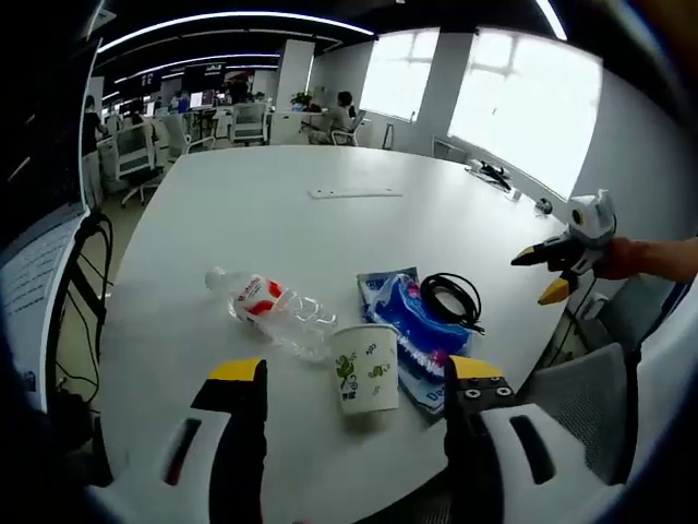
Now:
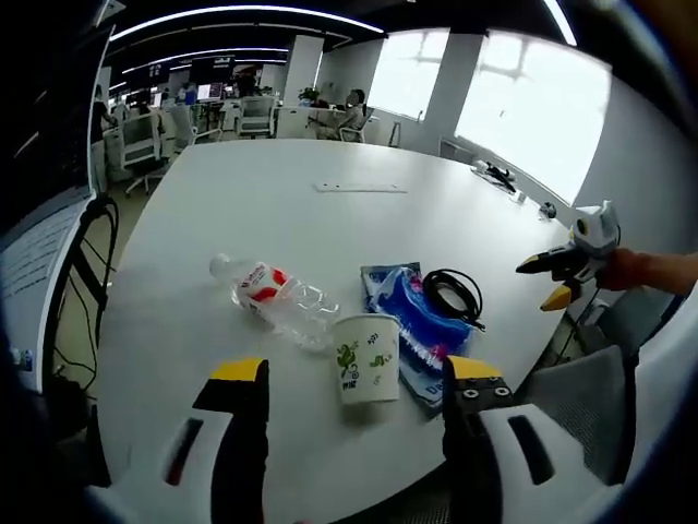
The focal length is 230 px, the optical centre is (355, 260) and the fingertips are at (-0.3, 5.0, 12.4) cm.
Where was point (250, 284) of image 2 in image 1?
[246, 297]
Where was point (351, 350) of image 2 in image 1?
[350, 361]
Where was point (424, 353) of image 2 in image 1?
[423, 359]
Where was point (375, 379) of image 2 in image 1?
[375, 389]
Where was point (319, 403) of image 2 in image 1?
[319, 412]
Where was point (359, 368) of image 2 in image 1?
[358, 379]
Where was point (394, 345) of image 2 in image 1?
[392, 354]
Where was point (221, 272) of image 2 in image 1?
[218, 285]
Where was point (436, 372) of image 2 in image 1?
[437, 378]
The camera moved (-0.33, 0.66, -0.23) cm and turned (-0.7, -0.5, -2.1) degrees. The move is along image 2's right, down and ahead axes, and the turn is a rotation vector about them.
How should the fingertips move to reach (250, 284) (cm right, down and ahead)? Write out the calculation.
Same point in image 1: (246, 297)
Lens distortion: small
With the camera's turn undone = (246, 297) rotated by (0.7, 0.5, 2.1) degrees = (247, 290)
Parallax in y = 290 − 284 = 6 px, too small to triangulate
Estimated depth ≈ 22.6 cm
Right of the camera ≈ -11.3 cm
Down from the camera ≈ 2.6 cm
Offset = (right, down, depth) − fingertips = (-11.3, 2.6, 22.6) − (-0.3, 5.0, 12.4) = (-11.0, -2.4, 10.2) cm
Between the fingers? no
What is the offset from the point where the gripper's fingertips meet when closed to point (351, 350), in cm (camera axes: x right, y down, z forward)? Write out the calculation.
Same point in image 1: (350, 361)
Lens distortion: small
With the camera's turn undone = (350, 361) rotated by (0.7, 0.5, 2.1) degrees = (348, 357)
Parallax in y = 357 − 350 = 7 px, too small to triangulate
Estimated depth ≈ 19.4 cm
Right of the camera ≈ -0.4 cm
Down from the camera ≈ 8.1 cm
Offset = (right, down, depth) − fingertips = (-0.4, 8.1, 19.4) − (-0.3, 5.0, 12.4) = (-0.1, 3.1, 7.0) cm
Between the fingers? no
